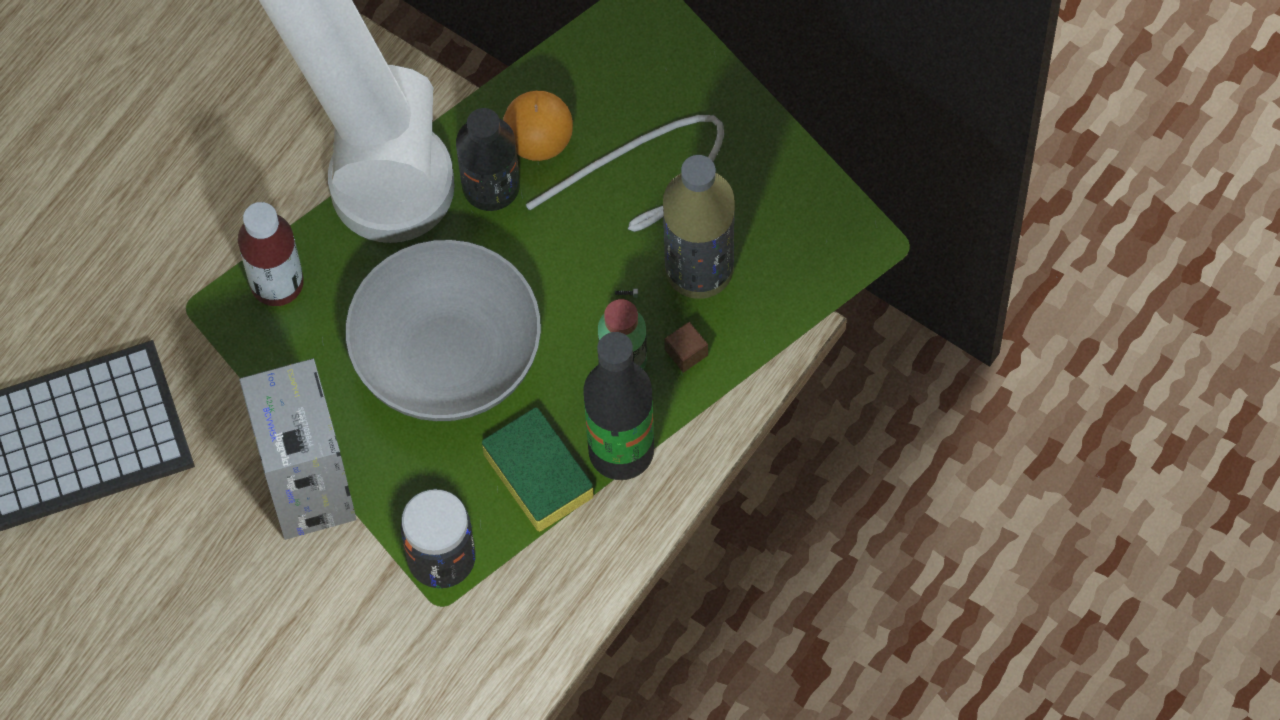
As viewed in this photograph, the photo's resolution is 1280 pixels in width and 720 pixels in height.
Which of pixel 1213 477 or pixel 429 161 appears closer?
pixel 429 161

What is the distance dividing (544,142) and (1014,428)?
89.0cm

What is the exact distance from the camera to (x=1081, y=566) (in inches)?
160.62

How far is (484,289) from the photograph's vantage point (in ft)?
11.29

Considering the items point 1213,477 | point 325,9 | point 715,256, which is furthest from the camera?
point 1213,477

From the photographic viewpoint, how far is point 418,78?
3.39 meters

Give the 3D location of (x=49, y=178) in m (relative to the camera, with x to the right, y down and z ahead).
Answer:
(-0.556, -0.171, 3.517)

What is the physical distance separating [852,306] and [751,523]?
0.29 metres

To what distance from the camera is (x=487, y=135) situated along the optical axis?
3.38 meters

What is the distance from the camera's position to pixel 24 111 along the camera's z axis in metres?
3.55

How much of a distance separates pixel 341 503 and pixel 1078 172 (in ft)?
4.14

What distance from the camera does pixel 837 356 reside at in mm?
4185

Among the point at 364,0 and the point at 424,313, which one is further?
the point at 364,0

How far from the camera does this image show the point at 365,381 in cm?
336.5

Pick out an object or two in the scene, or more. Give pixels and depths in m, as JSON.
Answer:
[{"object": "jar", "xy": [438, 539], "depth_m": 3.259}]

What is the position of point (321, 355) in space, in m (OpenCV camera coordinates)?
(-0.293, -0.004, 3.438)

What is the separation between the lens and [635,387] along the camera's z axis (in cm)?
323.7

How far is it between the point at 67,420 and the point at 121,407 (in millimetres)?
50
